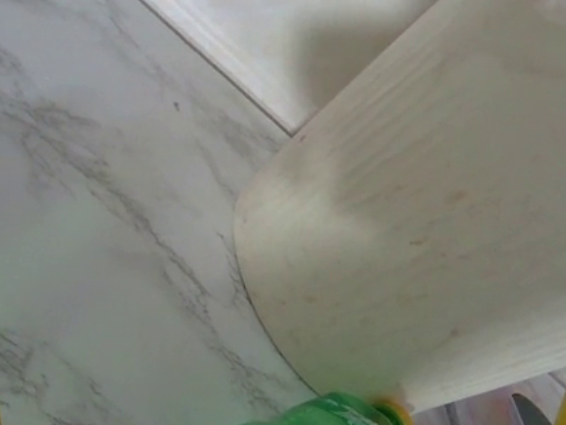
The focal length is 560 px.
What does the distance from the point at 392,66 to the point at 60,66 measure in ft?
0.672

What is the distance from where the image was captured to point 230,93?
498 mm

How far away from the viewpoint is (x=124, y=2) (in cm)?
44.9

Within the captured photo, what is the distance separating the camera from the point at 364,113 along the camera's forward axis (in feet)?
1.068

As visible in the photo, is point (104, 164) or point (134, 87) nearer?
point (104, 164)

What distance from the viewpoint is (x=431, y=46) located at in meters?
0.302

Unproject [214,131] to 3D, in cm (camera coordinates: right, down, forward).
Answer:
(-5.4, -6.3, 44.3)

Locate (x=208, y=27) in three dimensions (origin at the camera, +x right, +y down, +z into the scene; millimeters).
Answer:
(-65, -160, 489)

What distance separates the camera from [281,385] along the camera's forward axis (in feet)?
1.118

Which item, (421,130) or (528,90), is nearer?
(528,90)

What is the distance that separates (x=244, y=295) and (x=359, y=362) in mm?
85

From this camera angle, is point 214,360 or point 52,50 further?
point 52,50

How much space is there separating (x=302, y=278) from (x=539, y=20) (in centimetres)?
18.2

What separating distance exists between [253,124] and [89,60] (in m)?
0.163

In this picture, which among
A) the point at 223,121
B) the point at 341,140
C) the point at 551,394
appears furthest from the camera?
the point at 551,394

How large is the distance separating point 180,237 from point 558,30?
229 millimetres

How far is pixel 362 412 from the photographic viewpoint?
294 millimetres

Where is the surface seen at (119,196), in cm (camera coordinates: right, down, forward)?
(-9.6, -0.9, 32.7)

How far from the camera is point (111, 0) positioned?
436 millimetres

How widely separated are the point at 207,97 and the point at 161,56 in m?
0.048

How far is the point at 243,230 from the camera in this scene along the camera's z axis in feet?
1.245

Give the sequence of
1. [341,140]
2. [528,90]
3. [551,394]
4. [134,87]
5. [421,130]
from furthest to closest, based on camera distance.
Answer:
[551,394], [134,87], [341,140], [421,130], [528,90]

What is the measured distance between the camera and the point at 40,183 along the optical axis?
28.9 centimetres
